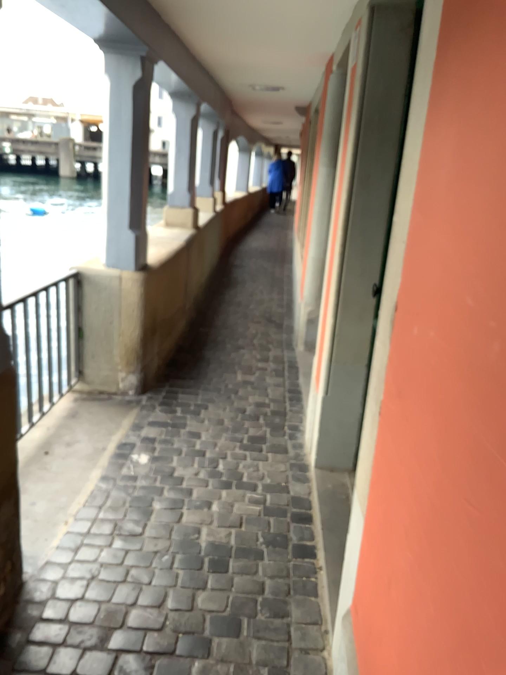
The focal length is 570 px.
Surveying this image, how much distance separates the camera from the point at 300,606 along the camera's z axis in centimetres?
183

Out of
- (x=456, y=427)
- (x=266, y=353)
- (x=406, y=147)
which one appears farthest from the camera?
(x=266, y=353)

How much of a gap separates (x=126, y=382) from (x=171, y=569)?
5.15 ft

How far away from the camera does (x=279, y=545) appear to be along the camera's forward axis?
2105 mm

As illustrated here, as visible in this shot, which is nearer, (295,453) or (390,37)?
(390,37)

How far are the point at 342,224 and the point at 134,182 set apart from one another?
1310mm

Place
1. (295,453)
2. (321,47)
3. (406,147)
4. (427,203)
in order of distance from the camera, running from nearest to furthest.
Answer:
(427,203) → (406,147) → (295,453) → (321,47)

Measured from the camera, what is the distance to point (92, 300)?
3.22 m

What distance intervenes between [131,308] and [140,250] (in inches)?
13.1

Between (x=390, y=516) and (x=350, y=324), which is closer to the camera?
(x=390, y=516)

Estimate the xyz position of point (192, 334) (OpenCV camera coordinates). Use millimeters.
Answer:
(-484, 39, 4602)

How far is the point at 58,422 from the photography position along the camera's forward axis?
2988mm

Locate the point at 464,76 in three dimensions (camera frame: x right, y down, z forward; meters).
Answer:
(0.32, -0.38, 0.85)

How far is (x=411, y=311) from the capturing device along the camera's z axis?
106cm

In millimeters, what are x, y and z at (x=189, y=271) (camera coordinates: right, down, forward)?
(-518, -487, 4723)

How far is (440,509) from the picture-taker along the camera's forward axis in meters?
0.78

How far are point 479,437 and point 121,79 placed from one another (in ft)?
9.20

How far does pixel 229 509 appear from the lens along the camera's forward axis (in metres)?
2.32

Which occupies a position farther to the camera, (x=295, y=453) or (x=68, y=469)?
(x=295, y=453)

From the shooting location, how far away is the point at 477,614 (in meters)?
0.62

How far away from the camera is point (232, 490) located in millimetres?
2449

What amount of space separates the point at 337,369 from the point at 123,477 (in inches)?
41.5

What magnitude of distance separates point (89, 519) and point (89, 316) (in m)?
1.36
